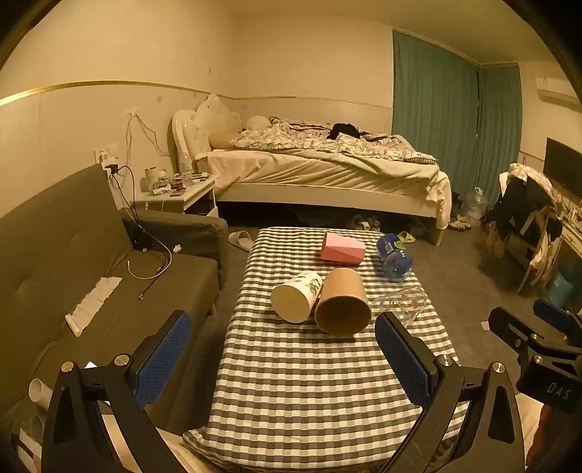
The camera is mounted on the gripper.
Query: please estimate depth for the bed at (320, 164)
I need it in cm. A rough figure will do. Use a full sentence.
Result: Relative to the camera, the bed at (320, 164) sits at a depth of 141 centimeters.
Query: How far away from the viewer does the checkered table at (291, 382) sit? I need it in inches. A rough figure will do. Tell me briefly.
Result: The depth of the checkered table at (291, 382) is 11 inches.
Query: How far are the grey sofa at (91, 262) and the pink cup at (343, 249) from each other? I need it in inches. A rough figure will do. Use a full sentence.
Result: From the grey sofa at (91, 262) to the pink cup at (343, 249) it is 36 inches.
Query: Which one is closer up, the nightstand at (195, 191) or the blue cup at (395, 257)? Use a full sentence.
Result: Comparing the nightstand at (195, 191) with the blue cup at (395, 257), the nearer to the camera is the blue cup.
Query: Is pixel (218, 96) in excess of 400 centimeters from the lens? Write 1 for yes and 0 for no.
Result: 0
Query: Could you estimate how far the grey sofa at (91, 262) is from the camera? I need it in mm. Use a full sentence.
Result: The distance from the camera to the grey sofa at (91, 262) is 661 millimeters.
